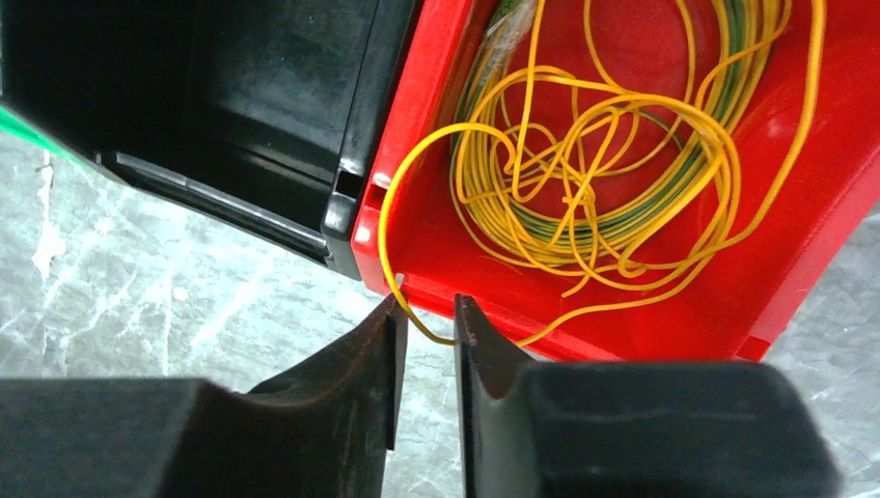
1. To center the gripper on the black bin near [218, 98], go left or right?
Going by the photo, left.
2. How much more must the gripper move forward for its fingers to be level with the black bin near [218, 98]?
The black bin near [218, 98] is 3.9in ahead.
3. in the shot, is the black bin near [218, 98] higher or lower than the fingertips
The black bin near [218, 98] is higher in the shot.
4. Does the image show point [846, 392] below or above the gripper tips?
In the image, point [846, 392] is below the gripper tips.
